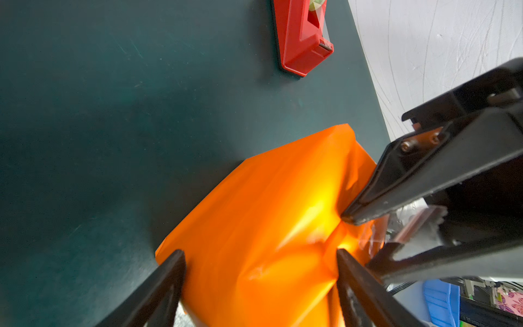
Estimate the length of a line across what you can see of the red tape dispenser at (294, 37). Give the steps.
Real span ≈ 6.6 cm
Edge pixels: (277, 40), (322, 33)
Apparent span = √((322 - 277)² + (40 - 33)²) = 46 px
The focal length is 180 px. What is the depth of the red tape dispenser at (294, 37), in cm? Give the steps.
Distance = focal length × real span / apparent span = 180 × 6.6 / 46 = 25.8 cm
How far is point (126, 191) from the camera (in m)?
0.145
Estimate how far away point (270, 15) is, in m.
0.288
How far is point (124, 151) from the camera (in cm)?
14.8
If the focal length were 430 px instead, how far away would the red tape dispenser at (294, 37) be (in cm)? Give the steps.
Distance = focal length × real span / apparent span = 430 × 6.6 / 46 = 61.7 cm
